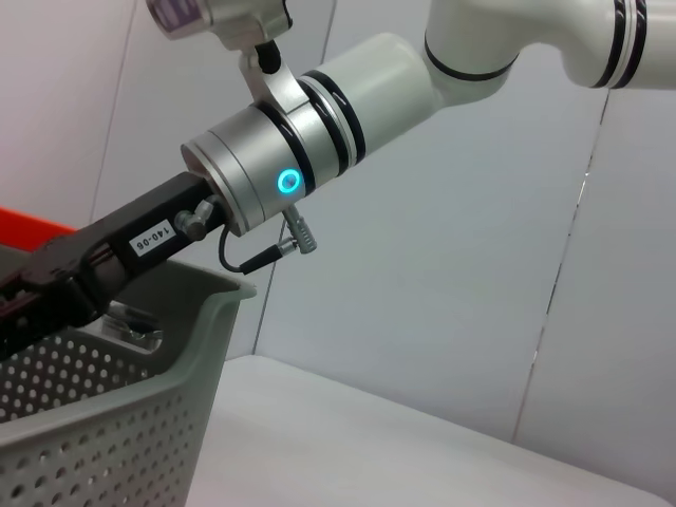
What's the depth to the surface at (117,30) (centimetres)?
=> 57.7 cm
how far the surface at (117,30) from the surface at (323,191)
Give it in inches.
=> 16.4 in
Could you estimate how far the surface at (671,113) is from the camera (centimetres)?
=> 81.2 cm
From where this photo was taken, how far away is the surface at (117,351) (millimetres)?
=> 421 mm
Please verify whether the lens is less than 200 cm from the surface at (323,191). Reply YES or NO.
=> YES
